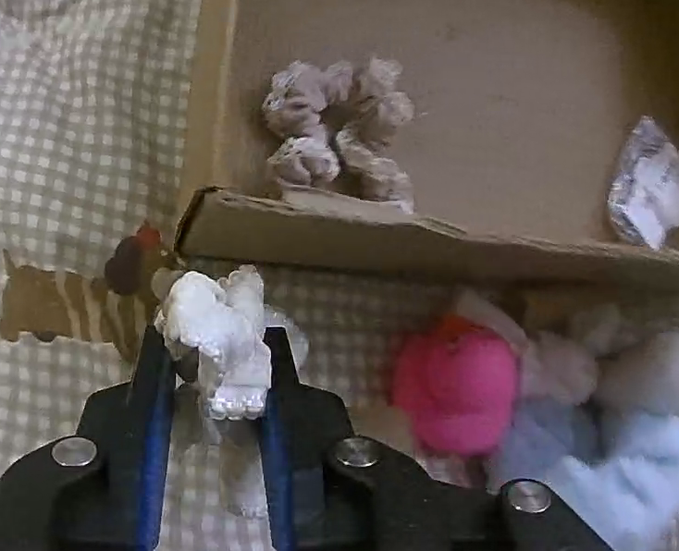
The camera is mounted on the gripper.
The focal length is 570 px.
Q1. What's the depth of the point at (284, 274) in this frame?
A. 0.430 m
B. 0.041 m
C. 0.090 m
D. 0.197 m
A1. D. 0.197 m

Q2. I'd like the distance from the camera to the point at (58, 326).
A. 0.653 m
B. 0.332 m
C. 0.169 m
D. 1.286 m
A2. C. 0.169 m

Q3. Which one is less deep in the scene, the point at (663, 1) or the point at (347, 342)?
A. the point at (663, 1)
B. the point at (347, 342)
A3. B. the point at (347, 342)

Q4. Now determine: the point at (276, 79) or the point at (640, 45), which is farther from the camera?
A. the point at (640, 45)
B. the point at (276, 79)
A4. A. the point at (640, 45)

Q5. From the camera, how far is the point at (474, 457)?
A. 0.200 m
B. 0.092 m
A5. A. 0.200 m

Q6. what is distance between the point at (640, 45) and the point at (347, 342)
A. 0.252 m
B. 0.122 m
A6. A. 0.252 m

